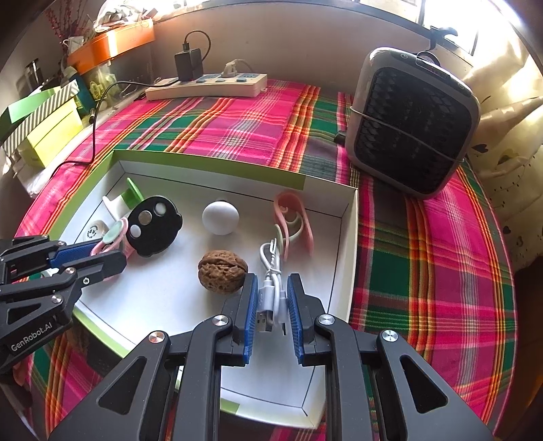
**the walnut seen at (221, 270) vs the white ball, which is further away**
The white ball.

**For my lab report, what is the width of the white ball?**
1.0 in.

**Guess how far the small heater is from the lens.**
4.8 in.

